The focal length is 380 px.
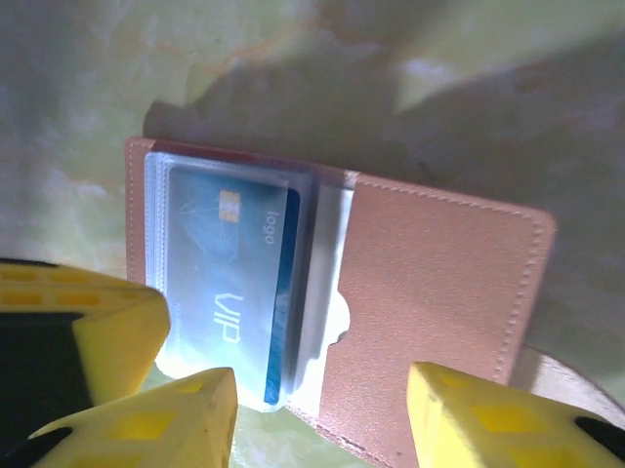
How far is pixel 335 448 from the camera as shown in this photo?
0.542ft

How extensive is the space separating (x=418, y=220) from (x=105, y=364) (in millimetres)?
95

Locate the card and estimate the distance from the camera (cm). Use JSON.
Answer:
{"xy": [229, 284], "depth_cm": 14.5}

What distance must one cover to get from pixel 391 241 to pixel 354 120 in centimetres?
4.4

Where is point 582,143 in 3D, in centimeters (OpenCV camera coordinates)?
(8.0, -2.7, 11.2)

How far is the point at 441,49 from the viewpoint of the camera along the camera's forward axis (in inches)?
4.65

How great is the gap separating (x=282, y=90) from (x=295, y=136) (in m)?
0.017

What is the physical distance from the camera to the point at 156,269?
15.7cm

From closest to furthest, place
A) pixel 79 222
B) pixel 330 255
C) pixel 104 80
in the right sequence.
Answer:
pixel 330 255, pixel 104 80, pixel 79 222

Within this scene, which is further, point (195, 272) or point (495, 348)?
point (195, 272)

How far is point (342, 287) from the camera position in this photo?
0.132 m

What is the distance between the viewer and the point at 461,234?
0.113 meters

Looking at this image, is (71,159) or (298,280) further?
(71,159)

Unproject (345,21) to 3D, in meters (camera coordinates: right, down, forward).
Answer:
(0.010, -0.071, 0.125)

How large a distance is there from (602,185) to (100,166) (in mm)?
193

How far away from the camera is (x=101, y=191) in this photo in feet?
0.570

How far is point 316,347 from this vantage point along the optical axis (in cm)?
14.2

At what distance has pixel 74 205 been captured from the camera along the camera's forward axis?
0.181m
